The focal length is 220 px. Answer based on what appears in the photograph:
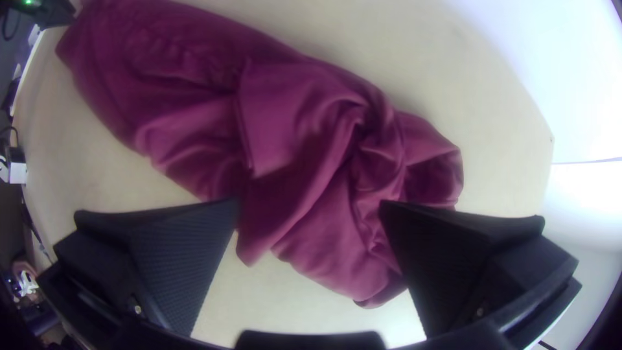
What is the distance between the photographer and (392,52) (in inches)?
8.37

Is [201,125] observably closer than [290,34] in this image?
Yes

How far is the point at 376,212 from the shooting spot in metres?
0.16

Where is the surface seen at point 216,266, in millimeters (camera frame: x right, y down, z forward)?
(-41, 51, 80)

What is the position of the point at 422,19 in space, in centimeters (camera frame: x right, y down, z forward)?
(14.0, -16.2, 22.0)

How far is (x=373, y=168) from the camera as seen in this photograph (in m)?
0.15

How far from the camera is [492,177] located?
21.1 cm

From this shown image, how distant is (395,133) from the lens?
155 millimetres

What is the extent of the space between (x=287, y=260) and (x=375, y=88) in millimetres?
157

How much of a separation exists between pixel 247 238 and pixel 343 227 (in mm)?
76

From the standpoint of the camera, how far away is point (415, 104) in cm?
21.0

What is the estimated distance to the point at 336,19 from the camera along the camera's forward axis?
0.21 m

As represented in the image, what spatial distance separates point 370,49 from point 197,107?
178mm

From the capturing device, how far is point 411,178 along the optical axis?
19.2cm

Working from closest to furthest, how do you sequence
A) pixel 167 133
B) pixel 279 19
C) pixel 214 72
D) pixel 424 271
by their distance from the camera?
1. pixel 424 271
2. pixel 167 133
3. pixel 214 72
4. pixel 279 19

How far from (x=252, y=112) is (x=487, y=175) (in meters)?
0.27

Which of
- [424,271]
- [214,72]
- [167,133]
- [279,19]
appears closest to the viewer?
[424,271]

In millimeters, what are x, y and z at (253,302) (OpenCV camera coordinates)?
(-59, 157, 183)

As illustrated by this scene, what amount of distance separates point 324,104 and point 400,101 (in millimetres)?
101

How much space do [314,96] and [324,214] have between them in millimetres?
90

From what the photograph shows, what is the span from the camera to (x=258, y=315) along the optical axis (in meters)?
0.18

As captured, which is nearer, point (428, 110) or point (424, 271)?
point (424, 271)

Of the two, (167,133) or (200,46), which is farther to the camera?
(200,46)
